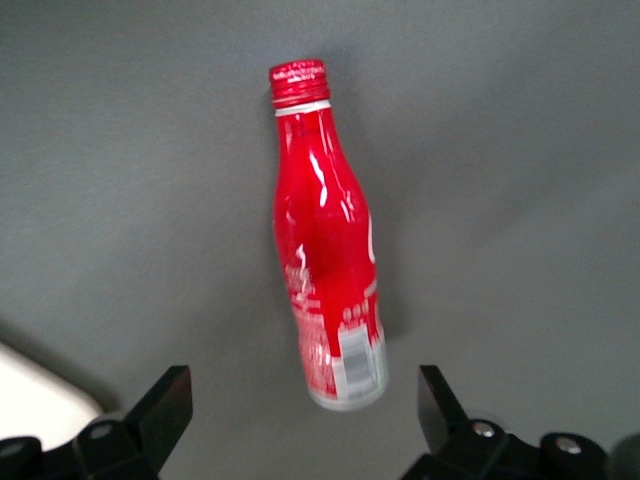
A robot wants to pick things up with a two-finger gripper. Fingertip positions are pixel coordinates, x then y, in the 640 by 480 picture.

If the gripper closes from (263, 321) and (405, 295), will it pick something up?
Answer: Yes

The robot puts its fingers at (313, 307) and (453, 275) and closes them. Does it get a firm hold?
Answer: No

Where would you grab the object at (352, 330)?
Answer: [[256, 249], [387, 226]]

